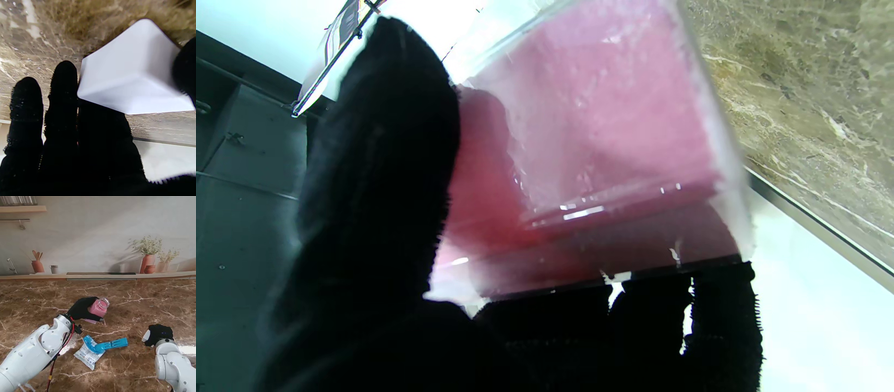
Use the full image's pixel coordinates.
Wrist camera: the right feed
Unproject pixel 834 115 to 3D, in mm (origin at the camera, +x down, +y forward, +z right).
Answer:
(-59, 202, 196)

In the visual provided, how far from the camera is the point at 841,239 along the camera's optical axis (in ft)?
1.289

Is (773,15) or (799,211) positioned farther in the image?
(799,211)

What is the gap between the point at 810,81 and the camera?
0.643 feet

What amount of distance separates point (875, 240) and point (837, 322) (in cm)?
15.7

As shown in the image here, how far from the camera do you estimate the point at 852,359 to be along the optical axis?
1.161ft

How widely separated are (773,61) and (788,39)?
2.9 cm

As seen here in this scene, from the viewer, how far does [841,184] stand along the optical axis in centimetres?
26.0

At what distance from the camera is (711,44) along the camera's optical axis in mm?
254

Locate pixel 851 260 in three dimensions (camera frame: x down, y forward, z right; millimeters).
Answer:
(79, 386, 399)

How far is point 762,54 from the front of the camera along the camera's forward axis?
0.212 meters

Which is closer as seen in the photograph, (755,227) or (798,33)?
(798,33)

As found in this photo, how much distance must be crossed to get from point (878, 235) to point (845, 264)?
0.150 meters

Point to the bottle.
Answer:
(600,152)

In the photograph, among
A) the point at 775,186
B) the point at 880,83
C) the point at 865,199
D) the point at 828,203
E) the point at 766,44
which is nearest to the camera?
the point at 880,83

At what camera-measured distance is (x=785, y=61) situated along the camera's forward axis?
0.201m

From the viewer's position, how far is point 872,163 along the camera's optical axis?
0.209m

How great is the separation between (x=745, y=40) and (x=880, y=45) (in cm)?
8.9
